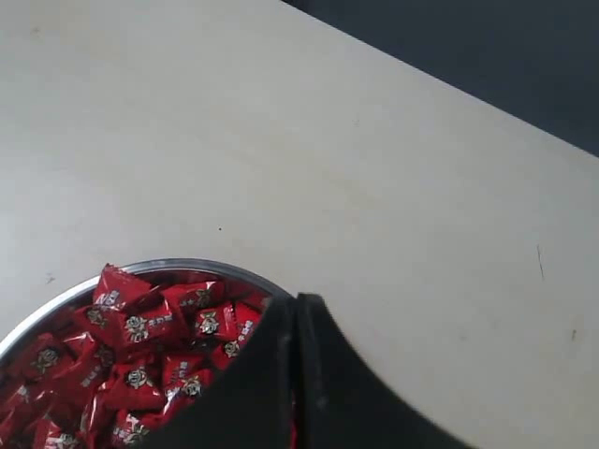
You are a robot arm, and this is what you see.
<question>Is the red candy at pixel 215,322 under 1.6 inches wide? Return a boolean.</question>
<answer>True</answer>
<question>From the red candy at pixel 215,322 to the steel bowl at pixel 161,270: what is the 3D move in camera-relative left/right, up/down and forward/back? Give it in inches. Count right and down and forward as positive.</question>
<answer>-1.4, -1.4, -0.1</answer>
